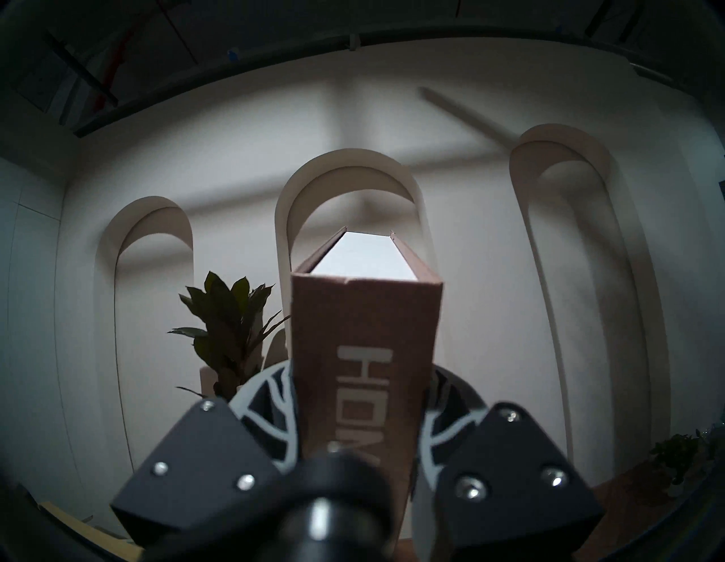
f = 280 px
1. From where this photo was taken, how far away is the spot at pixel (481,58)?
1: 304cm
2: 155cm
2
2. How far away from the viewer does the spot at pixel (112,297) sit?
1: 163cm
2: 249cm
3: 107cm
1
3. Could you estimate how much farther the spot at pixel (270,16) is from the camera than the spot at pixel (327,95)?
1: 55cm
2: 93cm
2
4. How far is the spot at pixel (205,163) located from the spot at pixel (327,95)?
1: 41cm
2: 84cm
2
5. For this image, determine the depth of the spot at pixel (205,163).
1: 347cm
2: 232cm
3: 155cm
3
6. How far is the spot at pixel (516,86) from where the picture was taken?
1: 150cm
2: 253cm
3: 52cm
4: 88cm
1
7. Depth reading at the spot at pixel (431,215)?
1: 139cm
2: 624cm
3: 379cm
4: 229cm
1
